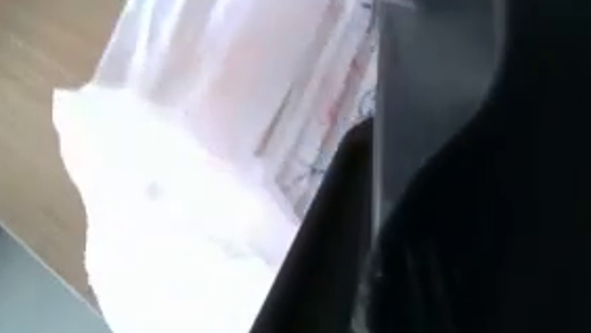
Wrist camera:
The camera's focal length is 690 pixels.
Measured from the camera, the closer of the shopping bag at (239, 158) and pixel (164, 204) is pixel (164, 204).
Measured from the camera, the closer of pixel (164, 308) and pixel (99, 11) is pixel (164, 308).
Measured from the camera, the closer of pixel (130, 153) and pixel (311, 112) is pixel (130, 153).
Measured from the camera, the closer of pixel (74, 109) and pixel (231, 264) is pixel (231, 264).
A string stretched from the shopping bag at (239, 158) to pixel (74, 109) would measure 8.9 centimeters.
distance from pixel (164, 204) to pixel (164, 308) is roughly 7.0 centimeters
